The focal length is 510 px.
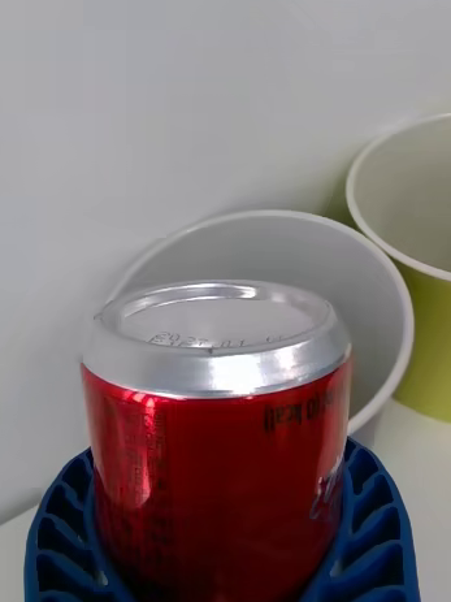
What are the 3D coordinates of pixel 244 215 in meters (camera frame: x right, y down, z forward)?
(0.015, -0.067, 0.396)

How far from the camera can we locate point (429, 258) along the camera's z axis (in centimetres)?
51.7

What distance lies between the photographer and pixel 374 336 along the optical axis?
351mm

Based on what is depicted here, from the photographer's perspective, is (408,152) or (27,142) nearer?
(27,142)

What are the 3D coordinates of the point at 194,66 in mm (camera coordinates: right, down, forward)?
(-20, -154, 329)

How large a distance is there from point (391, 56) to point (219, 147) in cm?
15.8

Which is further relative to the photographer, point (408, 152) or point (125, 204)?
point (408, 152)

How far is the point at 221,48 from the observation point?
1.083 feet

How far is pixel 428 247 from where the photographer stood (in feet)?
1.68

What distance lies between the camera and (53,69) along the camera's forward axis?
293 mm

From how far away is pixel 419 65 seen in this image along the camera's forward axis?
1.337 ft

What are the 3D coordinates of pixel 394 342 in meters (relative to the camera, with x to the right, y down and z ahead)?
(0.106, 0.026, 0.320)

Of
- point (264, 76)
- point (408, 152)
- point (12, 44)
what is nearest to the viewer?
point (12, 44)

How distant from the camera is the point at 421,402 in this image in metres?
0.48

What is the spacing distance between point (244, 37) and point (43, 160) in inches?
6.12

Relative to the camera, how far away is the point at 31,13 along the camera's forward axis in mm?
272

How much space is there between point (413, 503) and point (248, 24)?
1.346ft

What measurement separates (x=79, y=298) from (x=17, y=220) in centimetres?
8.5

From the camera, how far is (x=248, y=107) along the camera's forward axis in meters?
0.36

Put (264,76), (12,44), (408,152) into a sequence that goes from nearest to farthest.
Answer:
(12,44), (264,76), (408,152)

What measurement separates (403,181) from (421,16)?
139 millimetres

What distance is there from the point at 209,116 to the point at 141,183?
0.223 feet
